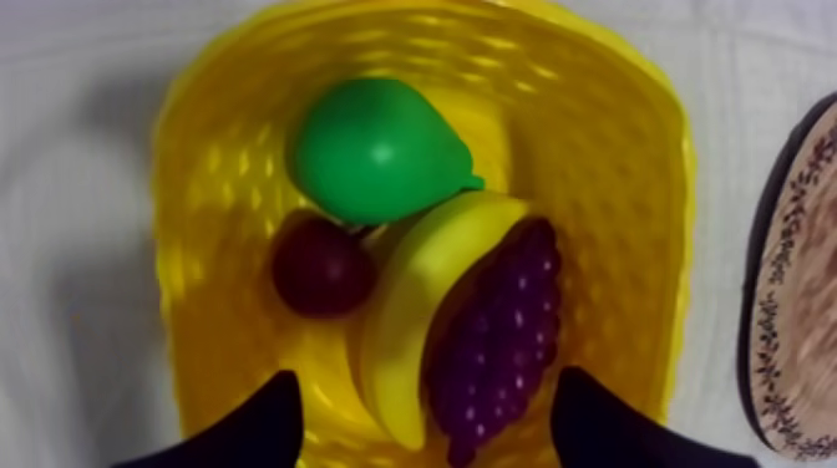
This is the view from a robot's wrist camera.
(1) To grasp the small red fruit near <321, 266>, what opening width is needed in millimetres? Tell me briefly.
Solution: About 47 mm across.
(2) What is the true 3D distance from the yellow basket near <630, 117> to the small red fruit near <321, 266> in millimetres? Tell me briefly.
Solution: Best guess: 147 mm.
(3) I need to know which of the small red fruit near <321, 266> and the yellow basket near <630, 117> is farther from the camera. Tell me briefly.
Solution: The small red fruit lies farther out.
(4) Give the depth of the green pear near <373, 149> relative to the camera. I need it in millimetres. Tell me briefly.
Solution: Maybe 195 mm.
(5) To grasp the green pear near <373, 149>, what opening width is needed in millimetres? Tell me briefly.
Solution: I'd put it at 73 mm.
